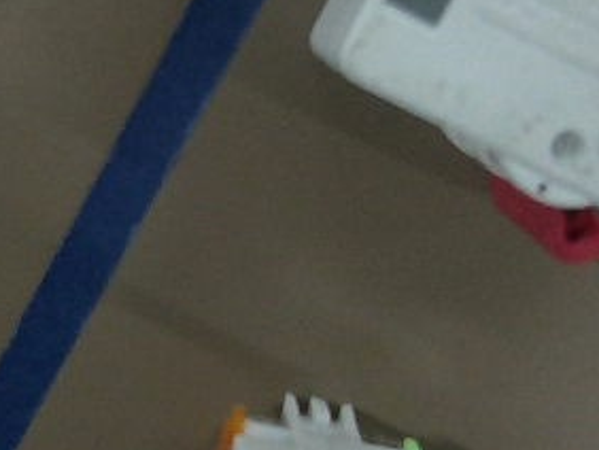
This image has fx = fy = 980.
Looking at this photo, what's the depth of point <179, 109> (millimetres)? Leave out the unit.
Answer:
164
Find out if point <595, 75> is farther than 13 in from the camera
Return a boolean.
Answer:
False
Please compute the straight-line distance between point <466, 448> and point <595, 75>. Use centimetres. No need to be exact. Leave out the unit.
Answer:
8
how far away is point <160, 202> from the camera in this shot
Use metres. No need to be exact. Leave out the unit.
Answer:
0.17
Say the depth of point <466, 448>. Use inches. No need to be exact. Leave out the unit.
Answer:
7
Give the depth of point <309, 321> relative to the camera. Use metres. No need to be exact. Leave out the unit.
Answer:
0.18
